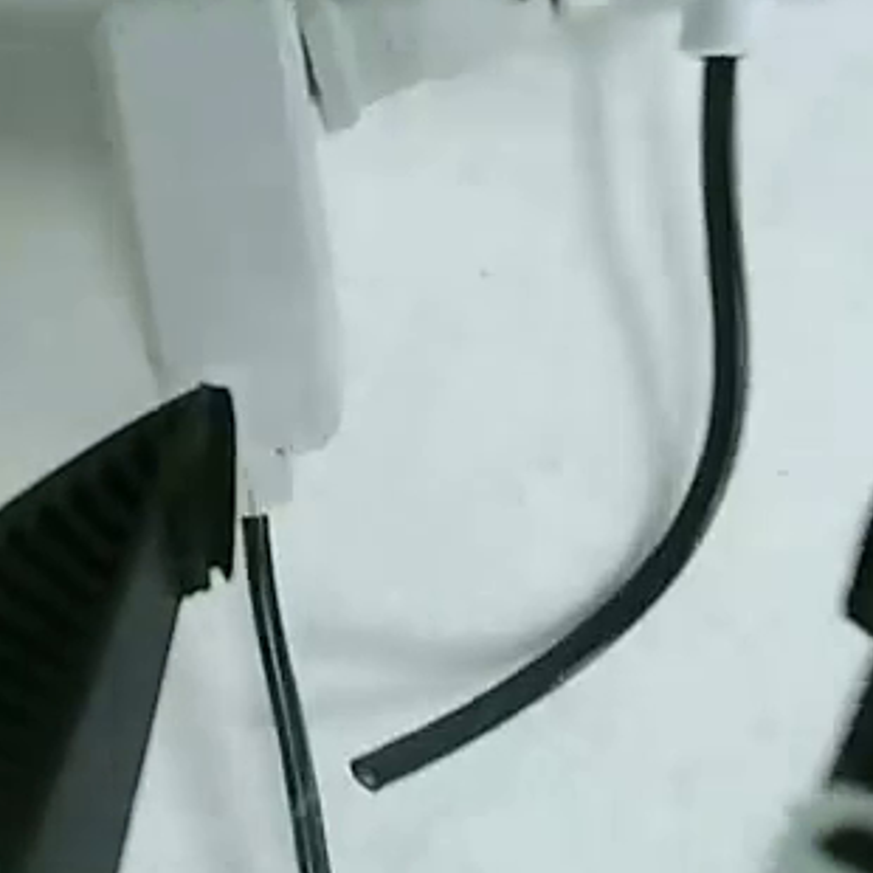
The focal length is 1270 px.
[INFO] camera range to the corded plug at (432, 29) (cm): 16.5
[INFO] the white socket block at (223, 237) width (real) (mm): 25
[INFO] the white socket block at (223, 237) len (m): 0.066
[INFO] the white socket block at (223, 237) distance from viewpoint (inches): 6.3
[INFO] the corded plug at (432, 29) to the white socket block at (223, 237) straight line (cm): 3.8
